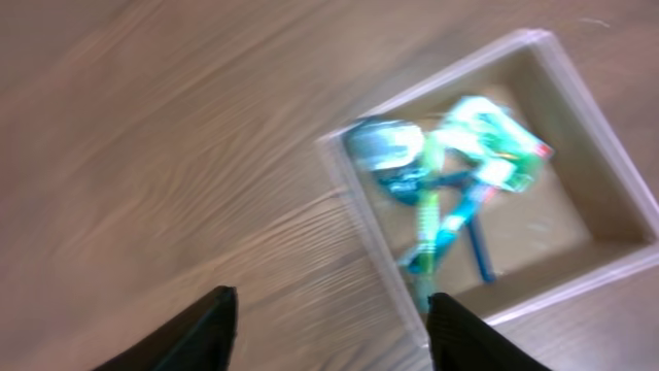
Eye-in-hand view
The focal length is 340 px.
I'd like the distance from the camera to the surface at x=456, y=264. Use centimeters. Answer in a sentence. The estimated depth of the surface at x=456, y=264 from the camera is 34.7 cm.
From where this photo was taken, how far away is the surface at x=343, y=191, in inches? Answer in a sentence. From the lens, the surface at x=343, y=191 is about 14.9 in away.
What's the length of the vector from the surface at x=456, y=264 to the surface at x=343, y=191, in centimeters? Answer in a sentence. Between the surface at x=456, y=264 and the surface at x=343, y=191, the distance is 14.3 cm.
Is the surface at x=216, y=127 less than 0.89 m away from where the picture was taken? Yes.
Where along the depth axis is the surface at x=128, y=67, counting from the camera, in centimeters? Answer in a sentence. The depth of the surface at x=128, y=67 is 45.2 cm.
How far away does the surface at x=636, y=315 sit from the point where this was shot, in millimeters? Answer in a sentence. The camera sees the surface at x=636, y=315 at a depth of 314 mm.
